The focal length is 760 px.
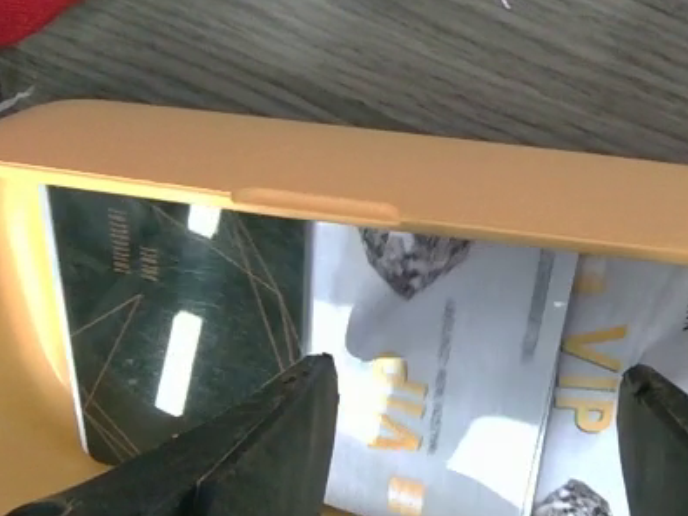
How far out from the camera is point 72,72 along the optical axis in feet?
0.547

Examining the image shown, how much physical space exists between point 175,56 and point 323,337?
6.2cm

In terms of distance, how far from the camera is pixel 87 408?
0.189 m

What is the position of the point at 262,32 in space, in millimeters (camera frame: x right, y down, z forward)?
(-14, -42, 149)

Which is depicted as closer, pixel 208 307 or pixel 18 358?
pixel 208 307

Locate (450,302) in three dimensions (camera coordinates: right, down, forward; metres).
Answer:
(0.020, 0.008, 0.142)

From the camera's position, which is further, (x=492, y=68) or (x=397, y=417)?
(x=397, y=417)

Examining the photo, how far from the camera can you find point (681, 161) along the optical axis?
132 mm

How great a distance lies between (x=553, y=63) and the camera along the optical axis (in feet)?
0.434

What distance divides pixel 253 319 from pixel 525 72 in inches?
2.88

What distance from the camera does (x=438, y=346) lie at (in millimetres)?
148

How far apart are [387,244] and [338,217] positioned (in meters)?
0.031

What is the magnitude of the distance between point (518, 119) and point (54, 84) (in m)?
0.096

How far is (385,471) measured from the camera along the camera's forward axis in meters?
0.169

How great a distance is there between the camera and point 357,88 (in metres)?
0.147

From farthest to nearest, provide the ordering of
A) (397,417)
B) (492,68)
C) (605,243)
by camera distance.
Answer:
(397,417)
(492,68)
(605,243)

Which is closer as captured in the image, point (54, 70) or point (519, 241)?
point (519, 241)

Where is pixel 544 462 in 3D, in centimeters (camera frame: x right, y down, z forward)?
(4.3, 4.4, 15.5)

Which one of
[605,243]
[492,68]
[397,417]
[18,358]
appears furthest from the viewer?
[18,358]

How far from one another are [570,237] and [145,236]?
0.091 m

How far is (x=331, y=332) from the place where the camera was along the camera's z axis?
0.506 ft

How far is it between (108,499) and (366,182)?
57mm

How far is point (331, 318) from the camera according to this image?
6.02 inches
